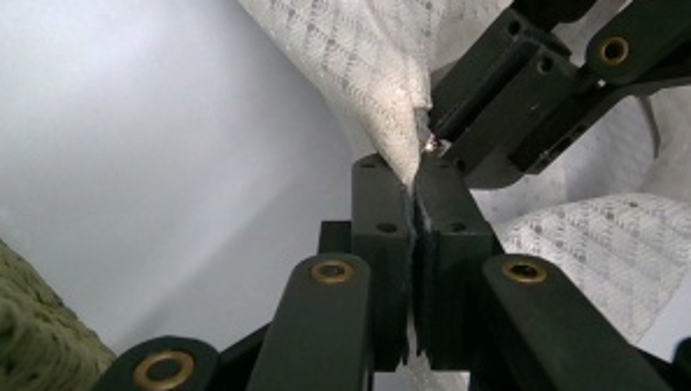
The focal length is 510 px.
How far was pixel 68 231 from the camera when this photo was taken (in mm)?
130

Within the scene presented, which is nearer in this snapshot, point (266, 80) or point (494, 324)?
point (494, 324)

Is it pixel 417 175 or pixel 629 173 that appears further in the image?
pixel 629 173

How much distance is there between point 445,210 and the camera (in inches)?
2.89

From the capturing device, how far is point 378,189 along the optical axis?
8.3cm

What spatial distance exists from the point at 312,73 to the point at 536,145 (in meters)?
0.048

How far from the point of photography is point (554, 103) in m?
0.093

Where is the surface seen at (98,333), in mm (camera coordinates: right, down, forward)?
(-59, 33, 123)

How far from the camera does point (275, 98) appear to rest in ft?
0.519

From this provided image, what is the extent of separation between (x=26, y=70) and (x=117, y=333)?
8.0cm

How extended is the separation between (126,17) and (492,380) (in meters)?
0.150

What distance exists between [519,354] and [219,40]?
0.461 ft

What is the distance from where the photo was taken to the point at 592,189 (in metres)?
0.165

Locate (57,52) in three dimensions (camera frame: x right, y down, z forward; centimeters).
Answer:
(-8.4, -4.2, 14.8)

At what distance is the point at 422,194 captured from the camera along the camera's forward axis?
0.262 ft

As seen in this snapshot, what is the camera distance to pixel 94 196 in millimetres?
135

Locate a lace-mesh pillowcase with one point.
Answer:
(338, 22)

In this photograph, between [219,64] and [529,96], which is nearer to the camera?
[529,96]
